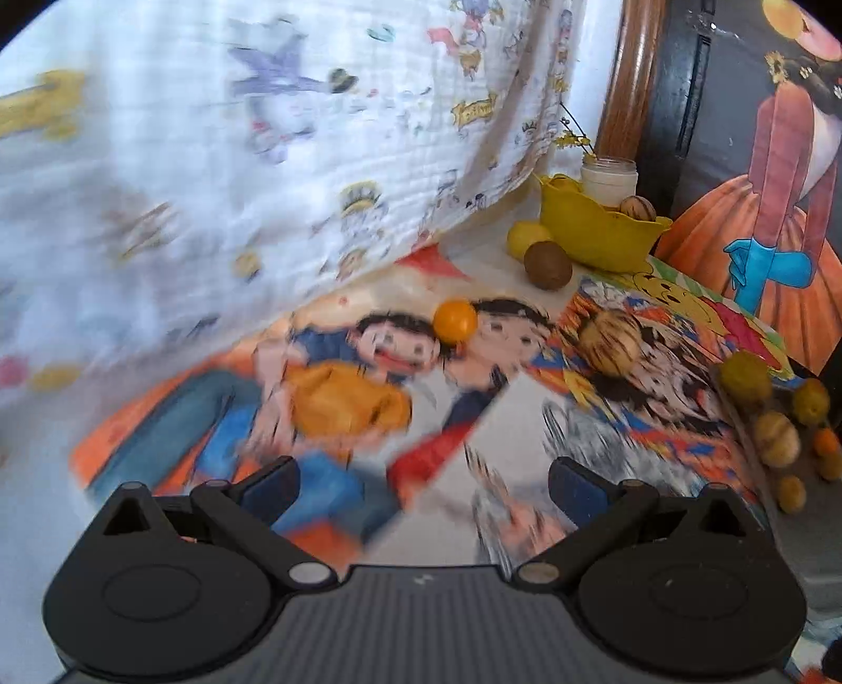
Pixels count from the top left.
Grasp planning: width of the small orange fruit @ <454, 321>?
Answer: 3.4 cm.
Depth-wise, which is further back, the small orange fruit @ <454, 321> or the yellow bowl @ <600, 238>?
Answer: The yellow bowl.
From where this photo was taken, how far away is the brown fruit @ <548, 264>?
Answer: 39.9 cm.
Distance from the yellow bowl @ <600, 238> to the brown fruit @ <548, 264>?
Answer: 12.5 cm.
